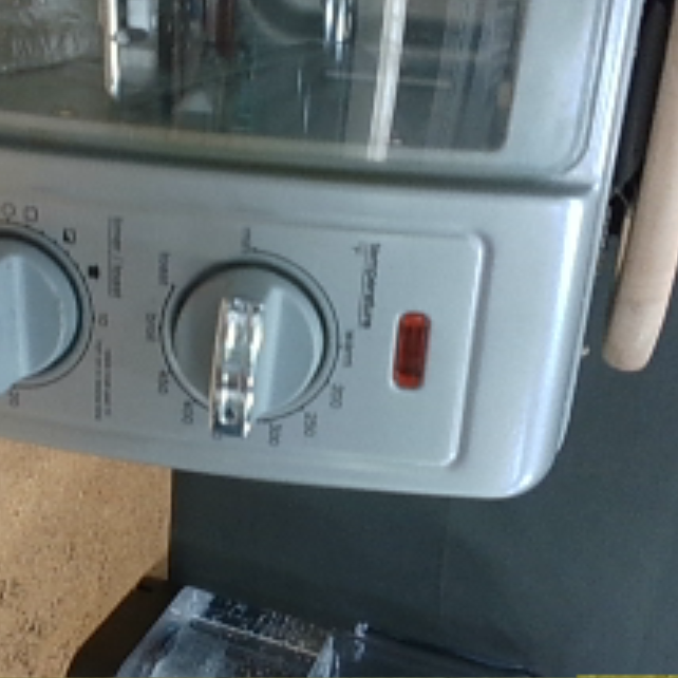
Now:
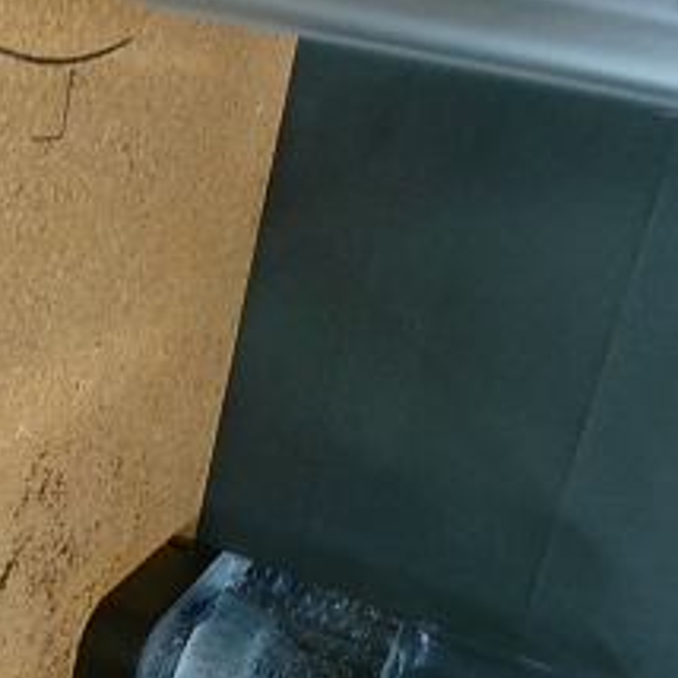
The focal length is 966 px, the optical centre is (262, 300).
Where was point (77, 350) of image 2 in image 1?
[10, 488]
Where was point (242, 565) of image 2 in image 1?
[203, 597]
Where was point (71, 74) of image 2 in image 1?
out of view
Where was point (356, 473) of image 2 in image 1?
[286, 510]
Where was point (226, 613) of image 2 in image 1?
[183, 646]
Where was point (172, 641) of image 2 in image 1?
[138, 675]
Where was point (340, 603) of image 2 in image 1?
[283, 622]
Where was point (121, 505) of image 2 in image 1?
[82, 577]
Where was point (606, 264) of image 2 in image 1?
hidden
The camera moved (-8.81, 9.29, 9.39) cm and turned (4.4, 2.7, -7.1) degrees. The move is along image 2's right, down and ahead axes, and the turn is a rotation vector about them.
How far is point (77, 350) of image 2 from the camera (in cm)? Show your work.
In image 1: (10, 488)
Lens distortion: small
With the camera's turn undone = (10, 488) rotated by (-4.4, -2.7, 7.1) degrees = (-71, 533)
Disparity in y = 533 - 350 = 183 px
Pixels from centre = 533 - 300 = 233 px
Depth = (focal length * move down - pixels from centre * move ahead) / disparity = (966 * 9.29 - 233 * 9.39) / 183 = (8974.14 - 2187.87) / 183 = 6786.27 / 183 = 37.1 cm
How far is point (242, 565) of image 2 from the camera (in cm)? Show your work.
In image 1: (203, 597)
Lens distortion: small
With the camera's turn undone = (203, 597) rotated by (-4.4, -2.7, 7.1) degrees = (113, 669)
Disparity in x = 113 - 242 = -129 px
Pixels from centre = 113 - 262 = -149 px
Depth = (focal length * move right - pixels from centre * move ahead) / disparity = (966 * (-8.81) - (-149) * 9.39) / (-129) = (-8510.46 - (-1399.11)) / (-129) = -7111.35 / (-129) = 55.1 cm
